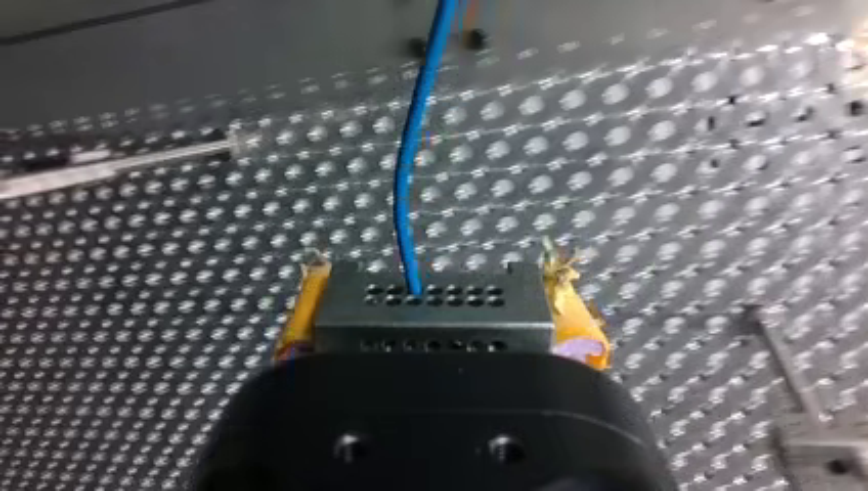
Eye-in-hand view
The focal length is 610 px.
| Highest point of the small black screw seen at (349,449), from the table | 26 cm |
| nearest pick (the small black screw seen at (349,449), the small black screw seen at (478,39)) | the small black screw seen at (349,449) |
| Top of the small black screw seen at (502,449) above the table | 26 cm |
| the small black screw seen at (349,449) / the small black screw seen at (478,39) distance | 27 cm |
